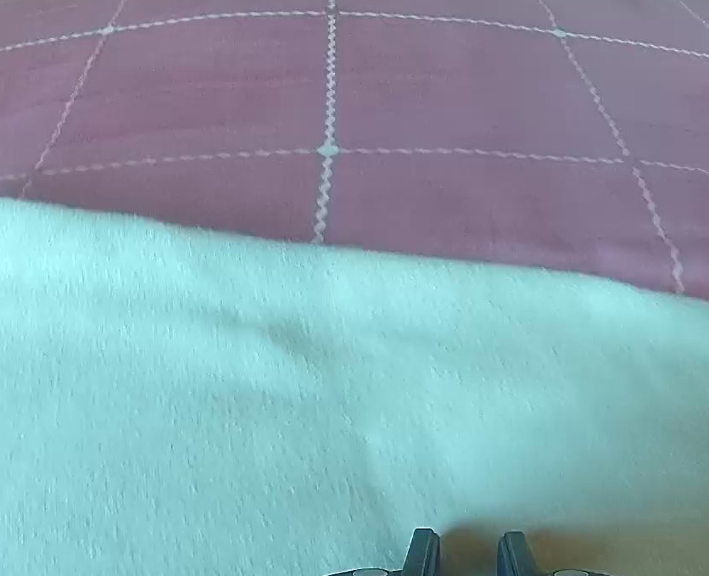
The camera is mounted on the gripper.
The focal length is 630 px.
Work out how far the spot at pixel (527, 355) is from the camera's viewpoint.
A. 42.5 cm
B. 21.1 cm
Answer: B. 21.1 cm
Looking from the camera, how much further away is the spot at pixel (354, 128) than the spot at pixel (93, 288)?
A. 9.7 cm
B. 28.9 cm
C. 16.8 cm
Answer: A. 9.7 cm
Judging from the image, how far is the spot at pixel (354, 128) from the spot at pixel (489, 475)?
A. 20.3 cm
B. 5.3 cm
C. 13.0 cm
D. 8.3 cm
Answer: A. 20.3 cm
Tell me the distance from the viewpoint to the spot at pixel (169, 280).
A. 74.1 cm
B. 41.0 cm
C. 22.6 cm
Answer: C. 22.6 cm
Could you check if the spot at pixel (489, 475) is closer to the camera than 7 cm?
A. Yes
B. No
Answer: B. No
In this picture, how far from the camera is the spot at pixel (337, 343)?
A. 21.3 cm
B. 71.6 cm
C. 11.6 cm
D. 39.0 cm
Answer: A. 21.3 cm
